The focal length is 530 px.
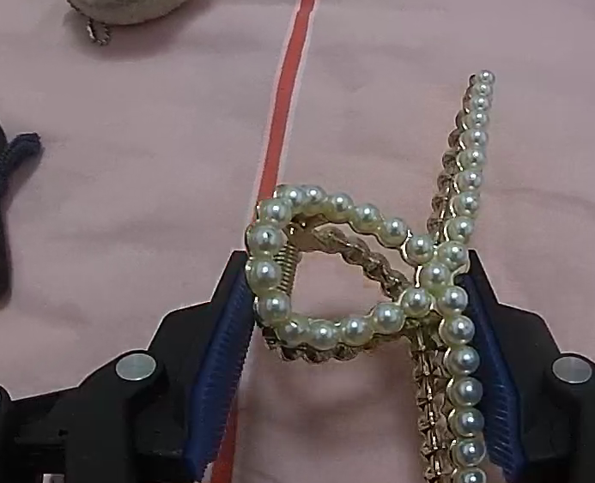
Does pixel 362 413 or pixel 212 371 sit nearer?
pixel 212 371

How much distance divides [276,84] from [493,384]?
132 millimetres

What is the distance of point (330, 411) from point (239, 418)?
24 millimetres

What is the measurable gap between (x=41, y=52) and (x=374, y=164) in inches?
5.95

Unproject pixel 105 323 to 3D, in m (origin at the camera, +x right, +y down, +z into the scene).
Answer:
(-0.058, 0.026, 0.153)

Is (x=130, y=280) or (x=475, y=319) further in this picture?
(x=130, y=280)

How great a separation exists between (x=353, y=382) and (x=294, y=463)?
2.8 cm

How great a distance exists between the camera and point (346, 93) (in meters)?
0.175

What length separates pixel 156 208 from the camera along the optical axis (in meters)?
0.166

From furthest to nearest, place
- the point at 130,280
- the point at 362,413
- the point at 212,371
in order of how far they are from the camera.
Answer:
the point at 130,280
the point at 362,413
the point at 212,371

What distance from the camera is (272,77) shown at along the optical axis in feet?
0.593

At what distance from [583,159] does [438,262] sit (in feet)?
0.299

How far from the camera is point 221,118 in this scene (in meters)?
0.176

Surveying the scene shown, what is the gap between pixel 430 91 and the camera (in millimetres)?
172

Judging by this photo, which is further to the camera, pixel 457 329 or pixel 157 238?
pixel 157 238

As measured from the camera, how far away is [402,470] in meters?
0.129

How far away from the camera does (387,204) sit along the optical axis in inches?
6.21

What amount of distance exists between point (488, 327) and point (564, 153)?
0.317 feet

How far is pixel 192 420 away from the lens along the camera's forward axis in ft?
0.249

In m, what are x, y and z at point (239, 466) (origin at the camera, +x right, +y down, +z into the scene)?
(-0.016, 0.061, 0.134)

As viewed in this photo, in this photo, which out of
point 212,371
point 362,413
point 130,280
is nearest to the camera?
point 212,371

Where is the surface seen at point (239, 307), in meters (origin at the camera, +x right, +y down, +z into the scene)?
(-0.011, 0.013, 0.100)

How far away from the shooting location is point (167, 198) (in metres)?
0.167
